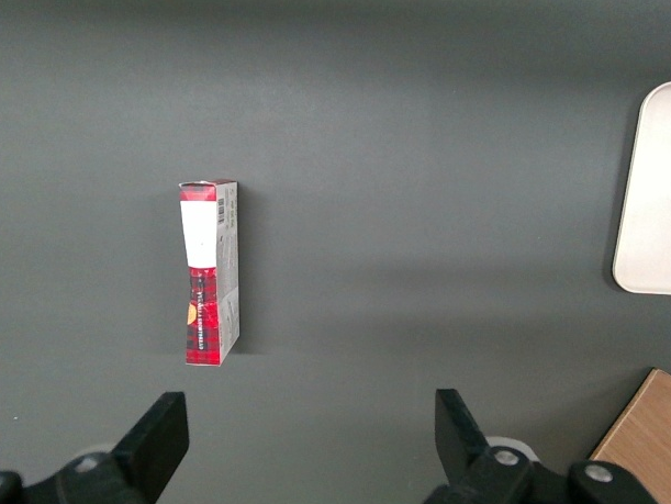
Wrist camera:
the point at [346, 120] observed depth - 51 centimetres
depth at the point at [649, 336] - 56 centimetres
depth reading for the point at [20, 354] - 56 centimetres
